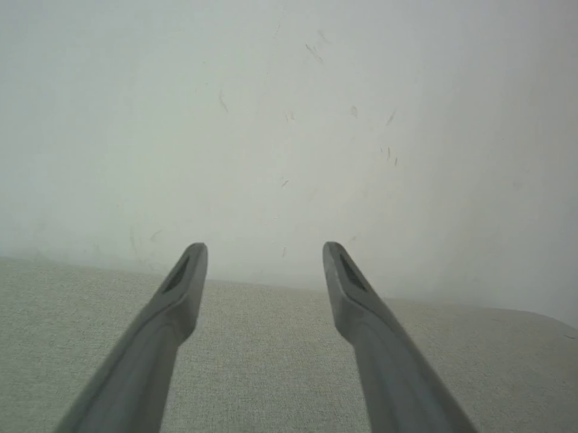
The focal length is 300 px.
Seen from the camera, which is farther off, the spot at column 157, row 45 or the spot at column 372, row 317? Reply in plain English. The spot at column 157, row 45 is further.
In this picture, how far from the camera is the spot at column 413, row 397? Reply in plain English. Approximately 5.7 centimetres.
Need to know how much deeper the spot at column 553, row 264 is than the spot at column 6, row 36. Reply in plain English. It's 28.6 centimetres farther away.
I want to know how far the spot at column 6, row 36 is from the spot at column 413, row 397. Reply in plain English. About 57.6 centimetres.
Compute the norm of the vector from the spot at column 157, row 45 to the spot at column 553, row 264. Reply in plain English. Somewhere around 86.2 centimetres.
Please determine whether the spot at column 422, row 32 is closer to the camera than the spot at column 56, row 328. no
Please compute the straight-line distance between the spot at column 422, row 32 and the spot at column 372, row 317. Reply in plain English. About 49.7 centimetres apart.
